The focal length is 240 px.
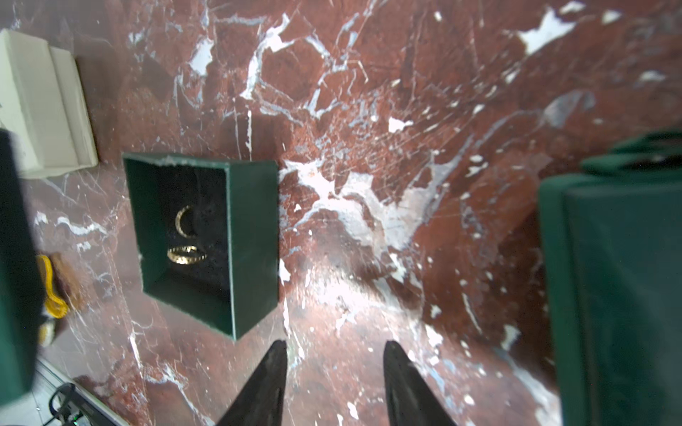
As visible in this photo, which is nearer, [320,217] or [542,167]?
[542,167]

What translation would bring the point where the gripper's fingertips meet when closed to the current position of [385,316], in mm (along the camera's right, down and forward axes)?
(25, -4, 21)

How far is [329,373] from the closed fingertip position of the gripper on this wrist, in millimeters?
56

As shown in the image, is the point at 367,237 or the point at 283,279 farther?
the point at 283,279

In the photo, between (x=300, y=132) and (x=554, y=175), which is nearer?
(x=554, y=175)

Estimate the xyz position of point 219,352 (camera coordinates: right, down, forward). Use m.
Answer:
(-0.085, 0.098, 0.182)

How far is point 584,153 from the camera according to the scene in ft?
0.249

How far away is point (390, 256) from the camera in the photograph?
0.360ft

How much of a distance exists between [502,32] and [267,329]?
0.175 m

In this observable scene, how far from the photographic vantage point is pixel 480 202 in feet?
0.297

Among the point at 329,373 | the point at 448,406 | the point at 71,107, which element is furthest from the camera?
the point at 71,107

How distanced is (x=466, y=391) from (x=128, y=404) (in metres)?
0.372

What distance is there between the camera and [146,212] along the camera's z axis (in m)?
0.144

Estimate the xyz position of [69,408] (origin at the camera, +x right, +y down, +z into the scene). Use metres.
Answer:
(-0.377, 0.261, 0.344)

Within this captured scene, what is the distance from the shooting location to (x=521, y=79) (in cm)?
7.9

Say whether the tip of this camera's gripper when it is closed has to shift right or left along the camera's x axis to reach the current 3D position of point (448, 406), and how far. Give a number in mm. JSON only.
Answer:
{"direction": "right", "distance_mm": 53}

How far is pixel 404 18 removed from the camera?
0.091 m

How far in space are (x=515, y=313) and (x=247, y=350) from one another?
0.518 ft

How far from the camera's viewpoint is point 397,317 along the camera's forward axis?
0.113 m

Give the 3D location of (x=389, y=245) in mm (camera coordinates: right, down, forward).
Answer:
(26, 14, 109)

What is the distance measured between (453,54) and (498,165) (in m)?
0.041

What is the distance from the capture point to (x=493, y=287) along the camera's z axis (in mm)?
94

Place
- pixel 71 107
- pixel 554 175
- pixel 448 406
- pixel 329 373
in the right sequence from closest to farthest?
pixel 554 175, pixel 448 406, pixel 329 373, pixel 71 107

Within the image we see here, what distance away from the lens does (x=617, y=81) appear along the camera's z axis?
70 millimetres

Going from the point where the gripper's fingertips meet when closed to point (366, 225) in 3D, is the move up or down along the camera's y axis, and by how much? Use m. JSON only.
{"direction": "up", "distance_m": 0.046}

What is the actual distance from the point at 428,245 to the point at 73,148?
0.890 feet

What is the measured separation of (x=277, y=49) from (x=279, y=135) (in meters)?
0.037
